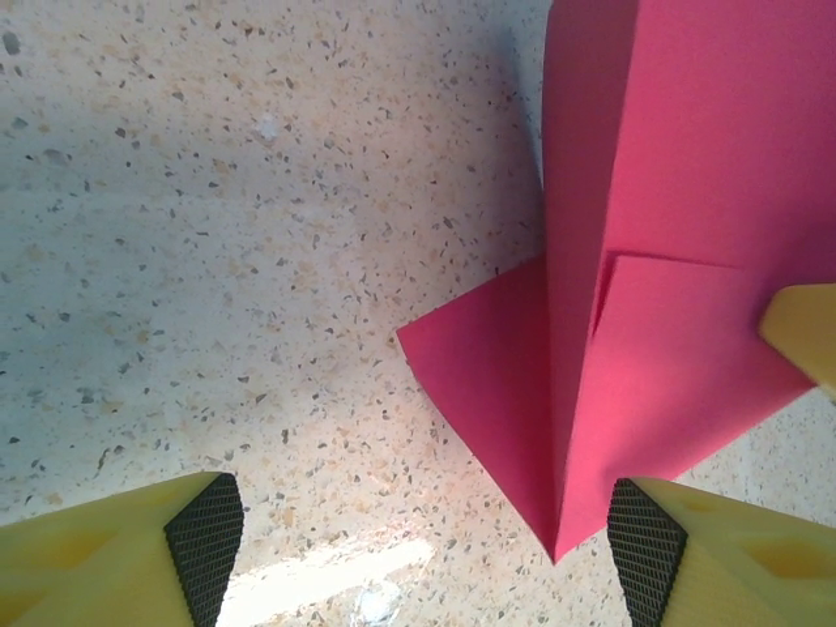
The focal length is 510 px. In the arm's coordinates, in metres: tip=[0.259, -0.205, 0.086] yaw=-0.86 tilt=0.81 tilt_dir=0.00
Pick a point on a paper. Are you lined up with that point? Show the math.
Paper: pixel (610, 359)
Spot straight below the gripper: (285, 445)
Offset right in the image ~ 0.071 m
Offset up in the image ~ 0.027 m
Image right, in the arm's axes = (cos(yaw), sin(yaw)) = (cos(-0.86), sin(-0.86)) = (0.652, -0.758)
Image up, in the arm's axes = (-sin(yaw), cos(yaw)) = (0.758, 0.652)
Move = offset right * image right + offset up * image up = 0.071 * (0.652, -0.758) + 0.027 * (0.758, 0.652) = (0.067, -0.036) m
New position = tip + move = (0.259, -0.205) + (0.067, -0.036) = (0.326, -0.241) m
Length of the move = sqrt(0.067**2 + (-0.036)**2) = 0.076 m
Lined up (within 0.02 m)? 0.076 >= 0.02, so no
